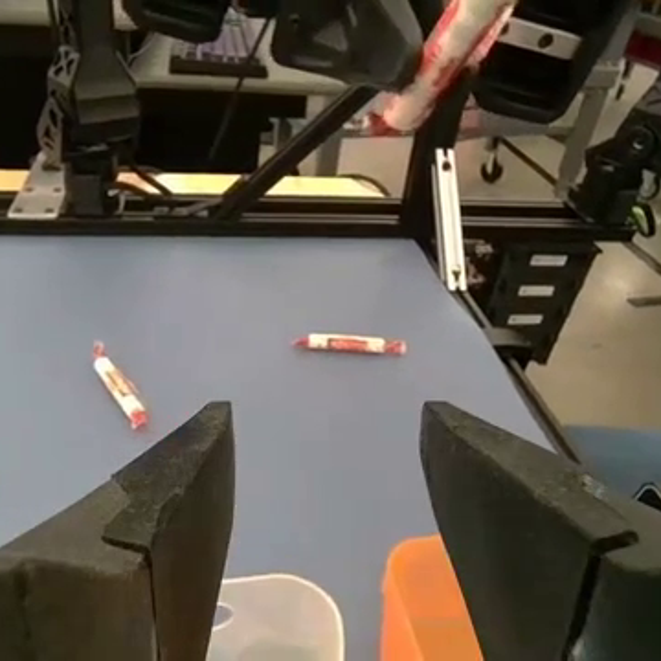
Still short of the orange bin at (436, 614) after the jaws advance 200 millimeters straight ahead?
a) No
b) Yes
a
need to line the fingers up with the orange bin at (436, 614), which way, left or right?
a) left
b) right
b
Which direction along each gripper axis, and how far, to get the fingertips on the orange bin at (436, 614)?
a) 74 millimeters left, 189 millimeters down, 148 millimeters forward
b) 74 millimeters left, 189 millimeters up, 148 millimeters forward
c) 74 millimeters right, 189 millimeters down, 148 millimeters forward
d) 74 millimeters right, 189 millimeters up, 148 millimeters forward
c
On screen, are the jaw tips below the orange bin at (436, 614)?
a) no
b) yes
a
